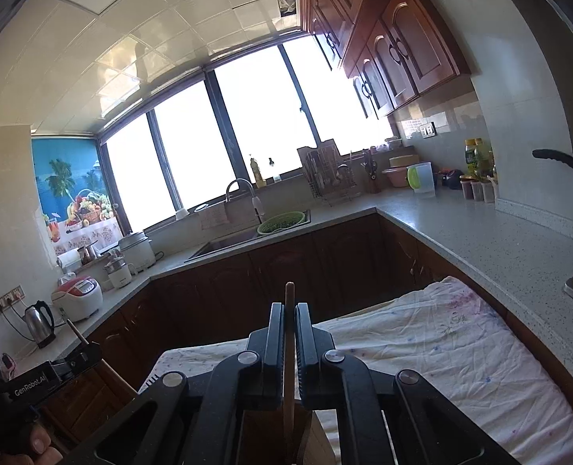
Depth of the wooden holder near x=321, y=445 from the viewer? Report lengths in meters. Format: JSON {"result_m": 0.16}
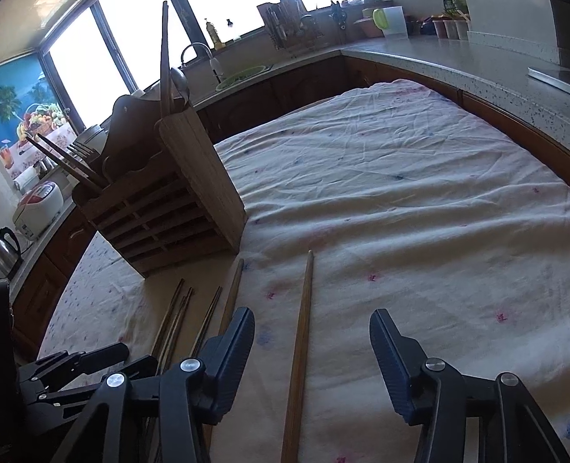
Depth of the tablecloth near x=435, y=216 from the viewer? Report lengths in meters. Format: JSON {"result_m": 0.18}
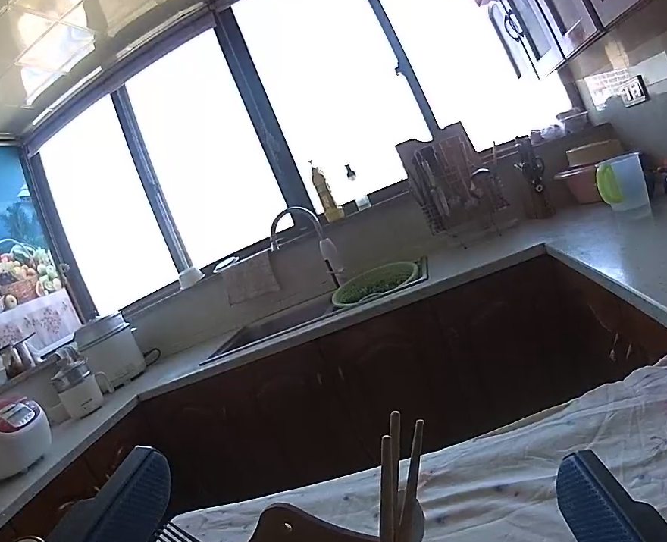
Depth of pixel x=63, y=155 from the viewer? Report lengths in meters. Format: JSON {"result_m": 2.22}
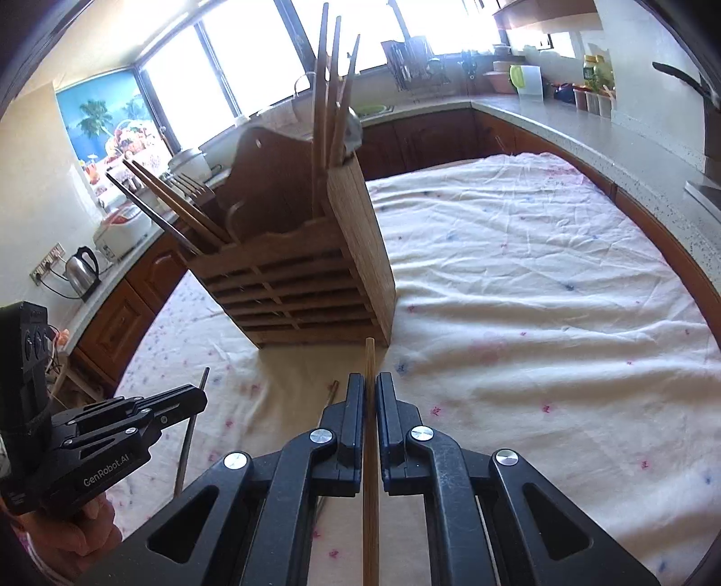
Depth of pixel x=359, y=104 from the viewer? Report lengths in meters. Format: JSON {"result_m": 1.31}
